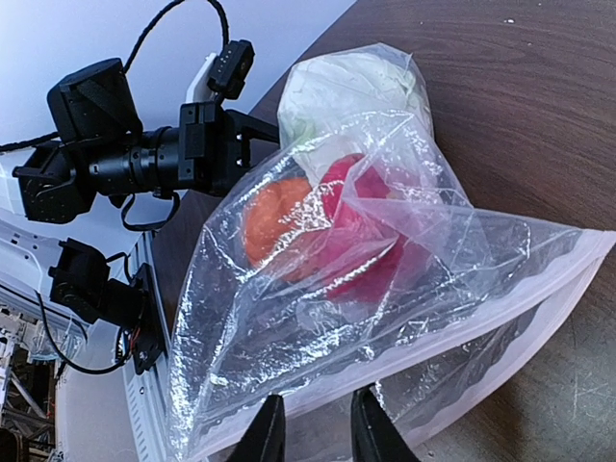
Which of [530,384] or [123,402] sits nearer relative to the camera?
[530,384]

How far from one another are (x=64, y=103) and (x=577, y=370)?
1.254 ft

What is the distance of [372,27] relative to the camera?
1.388 ft

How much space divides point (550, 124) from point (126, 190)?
354 mm

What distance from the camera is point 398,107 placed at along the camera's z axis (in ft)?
0.630

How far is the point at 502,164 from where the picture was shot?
20.3cm

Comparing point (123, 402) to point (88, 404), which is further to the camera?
point (88, 404)

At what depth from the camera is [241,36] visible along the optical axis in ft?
1.657

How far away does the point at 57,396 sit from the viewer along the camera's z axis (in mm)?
603

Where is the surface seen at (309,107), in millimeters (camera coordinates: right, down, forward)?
(-2, -75, 191)

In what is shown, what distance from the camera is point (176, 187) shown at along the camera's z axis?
0.257m

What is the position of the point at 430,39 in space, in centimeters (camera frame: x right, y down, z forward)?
(13.8, -22.2, 32.2)

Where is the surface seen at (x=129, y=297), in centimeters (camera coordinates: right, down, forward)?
(-25.4, 9.5, 39.7)

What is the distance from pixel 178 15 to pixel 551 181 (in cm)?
56.9

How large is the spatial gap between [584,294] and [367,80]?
18.6cm

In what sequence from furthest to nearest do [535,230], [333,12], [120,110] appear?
[333,12] > [120,110] > [535,230]

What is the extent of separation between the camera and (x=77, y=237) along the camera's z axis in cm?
53.4

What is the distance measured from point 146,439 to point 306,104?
0.389 metres

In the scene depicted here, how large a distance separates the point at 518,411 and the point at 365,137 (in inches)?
6.92

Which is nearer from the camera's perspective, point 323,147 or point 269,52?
point 323,147

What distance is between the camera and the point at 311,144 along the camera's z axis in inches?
7.59

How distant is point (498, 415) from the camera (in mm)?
136

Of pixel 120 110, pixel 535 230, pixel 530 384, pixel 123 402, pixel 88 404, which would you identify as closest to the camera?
pixel 530 384
